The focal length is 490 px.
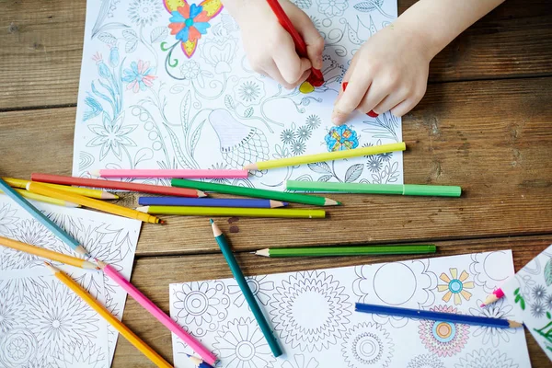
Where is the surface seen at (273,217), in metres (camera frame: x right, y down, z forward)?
(0.00, 0.04, 0.55)

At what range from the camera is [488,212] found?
541mm

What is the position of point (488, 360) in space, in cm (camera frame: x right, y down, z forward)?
(22, 18, 51)

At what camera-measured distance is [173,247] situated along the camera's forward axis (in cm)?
55

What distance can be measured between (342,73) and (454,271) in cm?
26

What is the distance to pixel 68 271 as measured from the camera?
21.7 inches

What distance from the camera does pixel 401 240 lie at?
0.54 meters

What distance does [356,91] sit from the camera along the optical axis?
0.53 m

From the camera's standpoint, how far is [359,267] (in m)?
0.54

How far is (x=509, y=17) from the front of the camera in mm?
584

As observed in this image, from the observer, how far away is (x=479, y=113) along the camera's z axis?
561 mm

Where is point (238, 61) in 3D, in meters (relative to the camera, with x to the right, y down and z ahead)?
(-0.04, -0.15, 0.59)

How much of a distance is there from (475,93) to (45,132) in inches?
20.0

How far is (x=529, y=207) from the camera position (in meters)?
0.54

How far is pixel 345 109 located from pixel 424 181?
0.39 ft

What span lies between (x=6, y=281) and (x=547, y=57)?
2.21 feet

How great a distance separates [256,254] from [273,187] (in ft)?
0.26

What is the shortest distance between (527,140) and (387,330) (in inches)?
10.5
